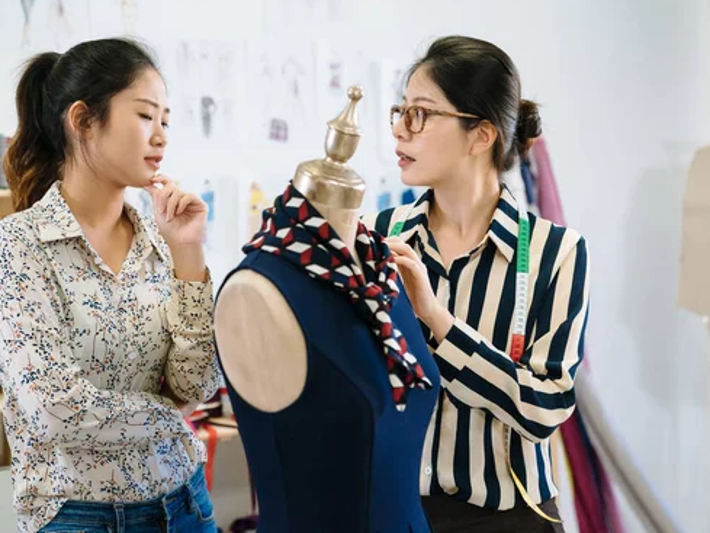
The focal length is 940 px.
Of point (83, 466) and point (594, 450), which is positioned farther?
point (594, 450)

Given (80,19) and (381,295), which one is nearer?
(381,295)

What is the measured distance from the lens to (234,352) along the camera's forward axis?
1.11 metres

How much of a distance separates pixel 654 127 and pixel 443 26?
3.95 feet

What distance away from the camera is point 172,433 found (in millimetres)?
1551

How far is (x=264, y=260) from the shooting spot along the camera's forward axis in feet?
3.71

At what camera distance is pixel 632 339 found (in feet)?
13.9

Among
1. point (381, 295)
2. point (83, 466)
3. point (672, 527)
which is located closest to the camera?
point (381, 295)

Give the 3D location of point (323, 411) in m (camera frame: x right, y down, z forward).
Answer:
(-0.04, 0.17, 1.11)

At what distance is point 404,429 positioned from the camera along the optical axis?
47.1 inches

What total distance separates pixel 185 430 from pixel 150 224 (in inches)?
15.1

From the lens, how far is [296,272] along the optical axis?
1131 mm

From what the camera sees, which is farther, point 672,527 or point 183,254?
point 672,527

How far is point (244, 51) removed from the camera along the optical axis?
3.29 m

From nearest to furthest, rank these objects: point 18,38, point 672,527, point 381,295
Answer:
1. point 381,295
2. point 18,38
3. point 672,527

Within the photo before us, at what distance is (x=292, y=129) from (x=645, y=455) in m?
2.24

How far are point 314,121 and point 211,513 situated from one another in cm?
205

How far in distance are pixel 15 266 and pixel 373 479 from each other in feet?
2.25

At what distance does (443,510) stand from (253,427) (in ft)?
2.01

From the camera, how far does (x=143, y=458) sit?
1529mm

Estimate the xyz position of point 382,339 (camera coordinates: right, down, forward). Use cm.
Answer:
(3, 9, 116)

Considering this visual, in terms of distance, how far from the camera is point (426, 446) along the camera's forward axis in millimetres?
1651

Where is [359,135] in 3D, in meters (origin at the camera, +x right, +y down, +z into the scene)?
(0.01, -0.16, 1.17)
